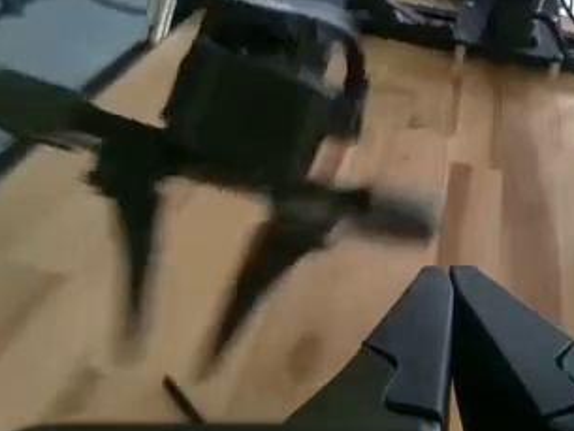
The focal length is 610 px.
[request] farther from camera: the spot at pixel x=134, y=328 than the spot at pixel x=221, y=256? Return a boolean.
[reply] false
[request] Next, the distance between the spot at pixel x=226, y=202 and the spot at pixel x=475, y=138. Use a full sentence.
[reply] From the spot at pixel x=226, y=202 to the spot at pixel x=475, y=138 it is 0.232 metres.
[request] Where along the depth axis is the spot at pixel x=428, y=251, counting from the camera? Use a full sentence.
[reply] The depth at the spot at pixel x=428, y=251 is 0.422 metres.
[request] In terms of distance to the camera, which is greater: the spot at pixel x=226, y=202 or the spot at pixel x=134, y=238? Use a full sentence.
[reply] From the camera's viewpoint, the farther of the spot at pixel x=226, y=202 and the spot at pixel x=134, y=238 is the spot at pixel x=226, y=202.
